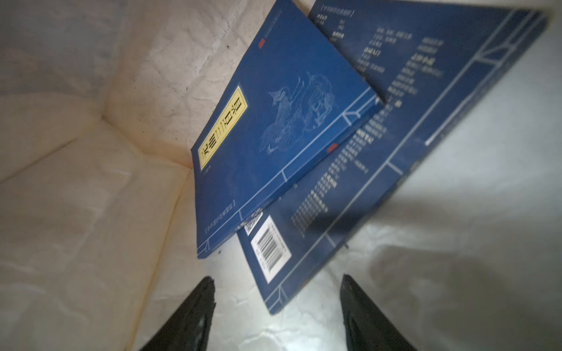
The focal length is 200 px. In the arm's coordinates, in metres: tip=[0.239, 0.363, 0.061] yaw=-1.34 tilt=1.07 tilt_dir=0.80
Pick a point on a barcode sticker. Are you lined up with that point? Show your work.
Barcode sticker: pixel (270, 247)
Where the gripper would land if lowered straight down: (324, 280)
Offset right in the picture ≈ -0.039 m
Offset up in the picture ≈ 0.017 m
Picture right, in the arm's axes = (cos(yaw), sin(yaw)) = (cos(-1.34), sin(-1.34)) = (0.229, -0.973)
Picture up, in the arm's axes = (-sin(yaw), cos(yaw)) = (0.973, 0.229)
Move = offset right × picture right + offset up × picture up = -0.039 × (0.229, -0.973) + 0.017 × (0.973, 0.229) = (0.008, 0.042) m
New position = tip + move = (0.239, 0.363) + (0.008, 0.042) = (0.247, 0.405) m
Length of the move = √(0.008² + 0.042²) = 0.043 m
Lined up (within 0.02 m)? 0.043 ≥ 0.02, so no
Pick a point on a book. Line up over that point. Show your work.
Book: pixel (432, 54)
Where the gripper would land if lowered straight down: (324, 280)
Offset right in the picture ≈ 0.080 m
Offset up in the picture ≈ 0.099 m
Picture right, in the arm's axes = (cos(yaw), sin(yaw)) = (cos(-1.34), sin(-1.34)) = (0.229, -0.973)
Picture up, in the arm's axes = (-sin(yaw), cos(yaw)) = (0.973, 0.229)
Move = offset right × picture right + offset up × picture up = 0.080 × (0.229, -0.973) + 0.099 × (0.973, 0.229) = (0.115, -0.055) m
New position = tip + move = (0.239, 0.363) + (0.115, -0.055) = (0.354, 0.308) m
Length of the move = √(0.115² + (-0.055)²) = 0.127 m
Lined up before the move (within 0.02 m)? 0.127 ≥ 0.02, so no
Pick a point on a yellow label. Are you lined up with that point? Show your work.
Yellow label: pixel (235, 108)
Where the gripper would land if lowered straight down: (324, 280)
Offset right in the picture ≈ -0.073 m
Offset up in the picture ≈ 0.144 m
Picture right, in the arm's axes = (cos(yaw), sin(yaw)) = (cos(-1.34), sin(-1.34)) = (0.229, -0.973)
Picture up, in the arm's axes = (-sin(yaw), cos(yaw)) = (0.973, 0.229)
Move = offset right × picture right + offset up × picture up = -0.073 × (0.229, -0.973) + 0.144 × (0.973, 0.229) = (0.123, 0.104) m
New position = tip + move = (0.239, 0.363) + (0.123, 0.104) = (0.362, 0.467) m
Length of the move = √(0.123² + 0.104²) = 0.161 m
Lined up (within 0.02 m)? 0.161 ≥ 0.02, so no
